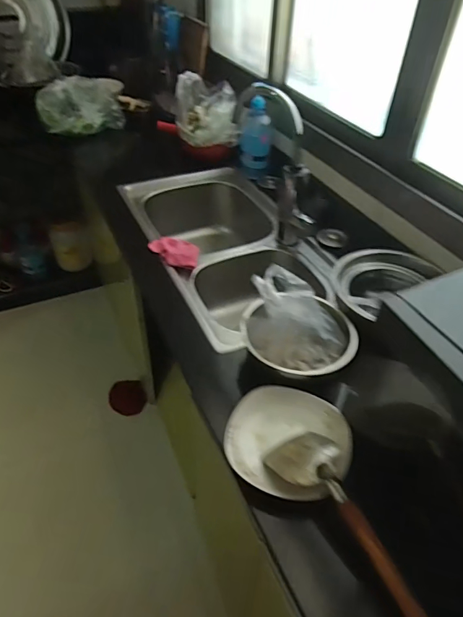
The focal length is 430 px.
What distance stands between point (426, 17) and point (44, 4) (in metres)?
1.70

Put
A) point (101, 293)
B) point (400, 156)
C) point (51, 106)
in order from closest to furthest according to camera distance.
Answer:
point (400, 156), point (51, 106), point (101, 293)

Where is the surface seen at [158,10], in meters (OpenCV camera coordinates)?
(-0.256, -1.042, 1.509)

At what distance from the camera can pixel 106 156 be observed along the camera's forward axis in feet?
5.33

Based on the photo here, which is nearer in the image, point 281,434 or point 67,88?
point 281,434

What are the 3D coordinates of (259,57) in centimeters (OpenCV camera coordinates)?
(8.8, -78.3, 134.6)

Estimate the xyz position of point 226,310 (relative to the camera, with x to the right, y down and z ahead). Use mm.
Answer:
(-14, 6, 1152)

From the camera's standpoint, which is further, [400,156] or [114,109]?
[114,109]

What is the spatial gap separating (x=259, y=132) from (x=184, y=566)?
140.4 cm

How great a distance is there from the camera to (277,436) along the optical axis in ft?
2.31

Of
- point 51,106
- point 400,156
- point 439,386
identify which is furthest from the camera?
point 51,106

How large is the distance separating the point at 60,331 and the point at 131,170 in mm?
982

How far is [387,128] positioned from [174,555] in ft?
4.70

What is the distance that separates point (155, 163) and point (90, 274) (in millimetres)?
723

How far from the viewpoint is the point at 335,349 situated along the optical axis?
0.77 m

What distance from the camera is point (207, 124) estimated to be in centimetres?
132.0

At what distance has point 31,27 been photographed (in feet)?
5.87

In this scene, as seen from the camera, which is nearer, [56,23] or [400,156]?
[400,156]

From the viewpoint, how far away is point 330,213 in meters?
1.15

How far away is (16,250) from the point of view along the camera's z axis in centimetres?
190.7

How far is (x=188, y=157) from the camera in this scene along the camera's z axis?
1708mm

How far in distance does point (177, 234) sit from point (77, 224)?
0.86 m

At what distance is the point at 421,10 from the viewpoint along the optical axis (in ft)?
2.72
